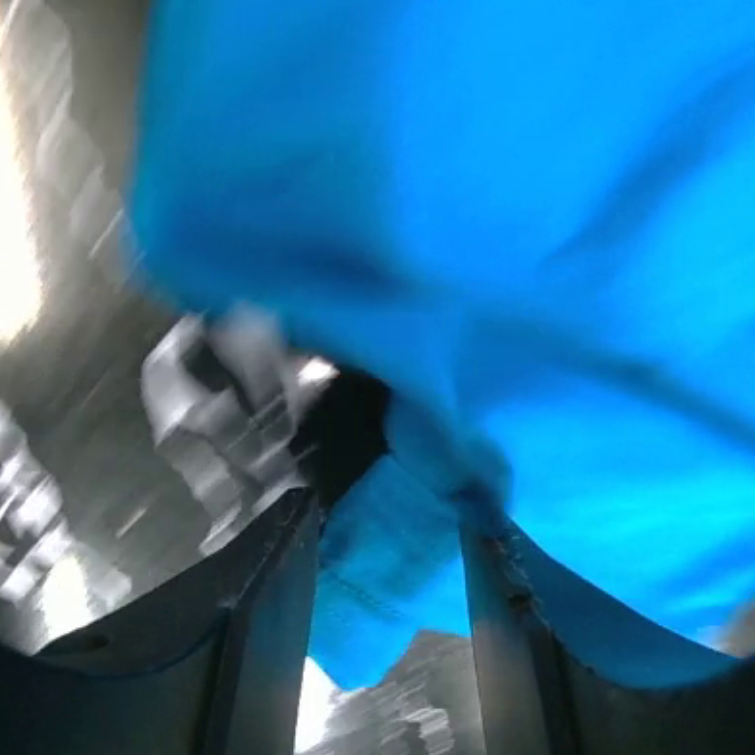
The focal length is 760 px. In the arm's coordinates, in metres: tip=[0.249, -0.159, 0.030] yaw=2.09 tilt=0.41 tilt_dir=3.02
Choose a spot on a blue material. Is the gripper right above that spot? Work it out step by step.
Blue material: at (655, 215)
Where the gripper would land: (371, 470)
Error right in the image ~ 0.058 m
Error up in the image ~ 0.052 m
Image right, in the arm's axes = (cos(yaw), sin(yaw)) = (cos(2.09), sin(2.09)) = (-0.496, 0.868)
Image up, in the arm's axes = (-sin(yaw), cos(yaw)) = (-0.868, -0.496)
Move = error right * image right + error up * image up = 0.058 * (-0.496, 0.868) + 0.052 * (-0.868, -0.496) = (-0.074, 0.025) m
New position = tip + move = (0.249, -0.159) + (-0.074, 0.025) = (0.175, -0.134) m
Distance to move = sqrt((-0.074)**2 + 0.025**2) = 0.078 m
Lined up (within 0.02 m)? 0.078 >= 0.02, so no
